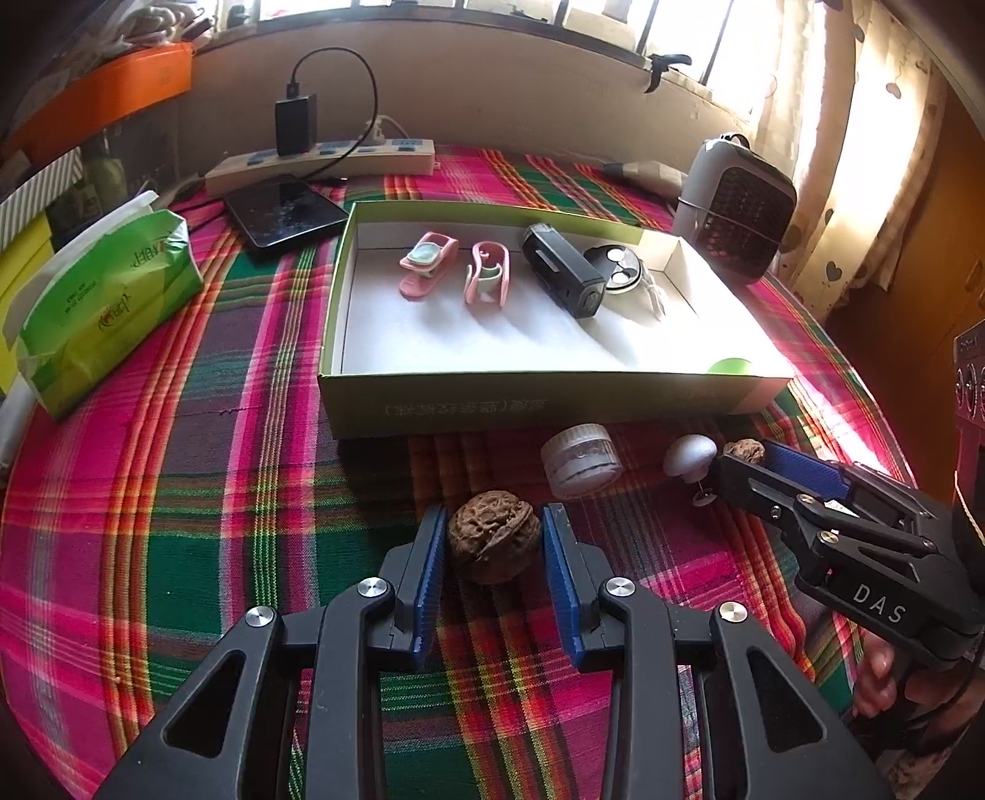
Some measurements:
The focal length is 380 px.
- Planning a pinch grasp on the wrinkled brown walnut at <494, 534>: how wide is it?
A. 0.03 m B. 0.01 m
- A
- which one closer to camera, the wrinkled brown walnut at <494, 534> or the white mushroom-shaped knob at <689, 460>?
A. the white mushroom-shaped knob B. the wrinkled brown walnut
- B
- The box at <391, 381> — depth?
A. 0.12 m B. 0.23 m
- A
